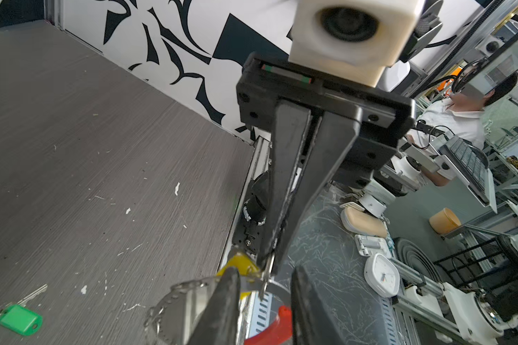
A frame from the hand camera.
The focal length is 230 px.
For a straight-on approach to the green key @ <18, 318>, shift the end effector 0.32 m to the left and 0.24 m down.
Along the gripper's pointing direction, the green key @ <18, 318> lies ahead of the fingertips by 0.12 m.
